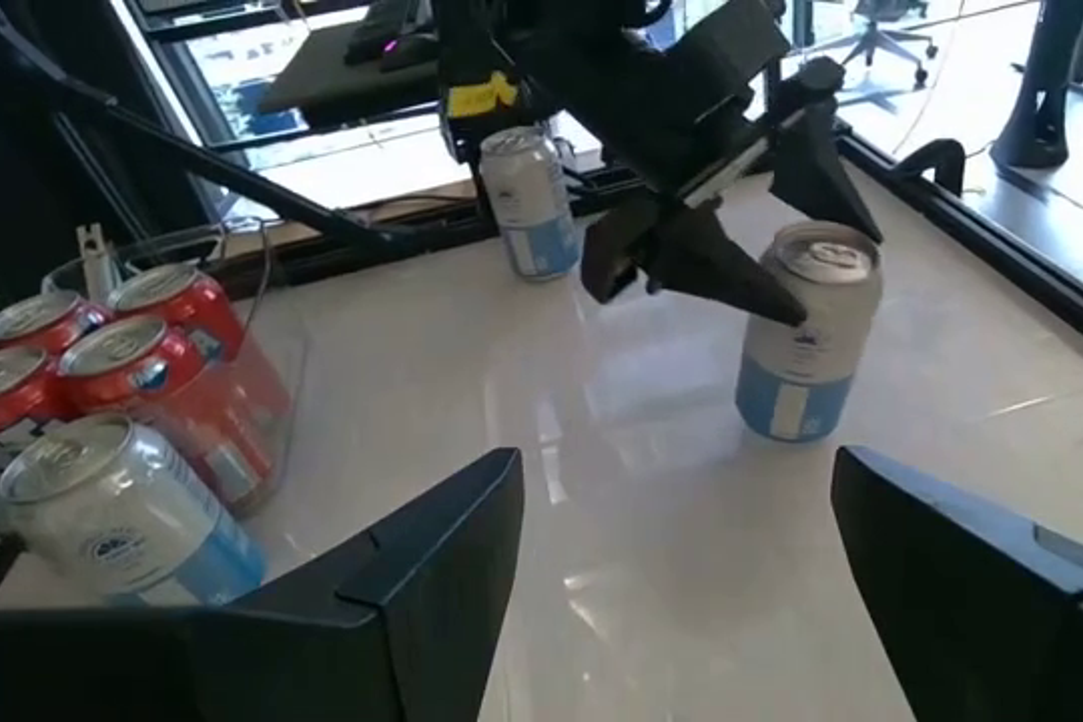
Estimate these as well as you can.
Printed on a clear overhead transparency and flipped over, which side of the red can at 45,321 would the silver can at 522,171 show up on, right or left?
left
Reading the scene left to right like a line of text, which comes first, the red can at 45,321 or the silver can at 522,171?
the red can
